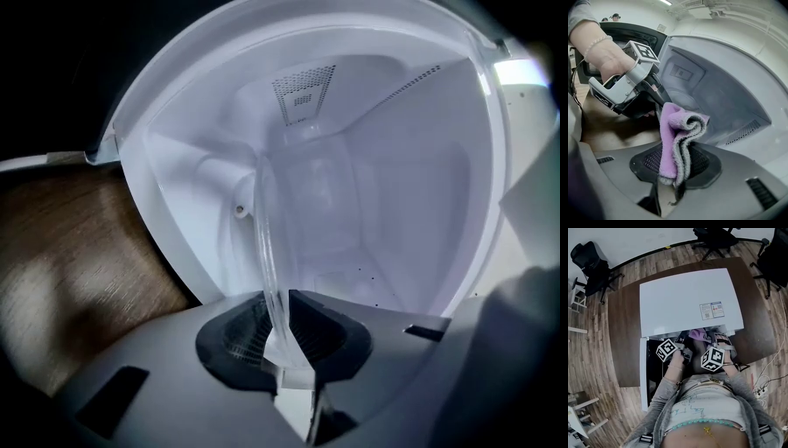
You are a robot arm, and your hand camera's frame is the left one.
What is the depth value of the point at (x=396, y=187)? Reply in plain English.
It's 16.0 centimetres away.
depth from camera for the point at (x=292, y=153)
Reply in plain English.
It's about 26.2 centimetres away.
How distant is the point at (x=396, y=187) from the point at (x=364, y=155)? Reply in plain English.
About 8.6 centimetres, straight-line.
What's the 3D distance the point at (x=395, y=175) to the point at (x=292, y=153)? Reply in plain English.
Roughly 19.9 centimetres in a straight line.
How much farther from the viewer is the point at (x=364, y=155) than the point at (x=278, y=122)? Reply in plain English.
4.9 centimetres behind.
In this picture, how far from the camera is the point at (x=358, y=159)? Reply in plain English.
About 22.3 centimetres.
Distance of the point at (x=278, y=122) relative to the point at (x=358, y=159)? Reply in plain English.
Around 17.1 centimetres, point to point.
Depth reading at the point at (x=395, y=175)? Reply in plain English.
Its depth is about 15.4 centimetres.
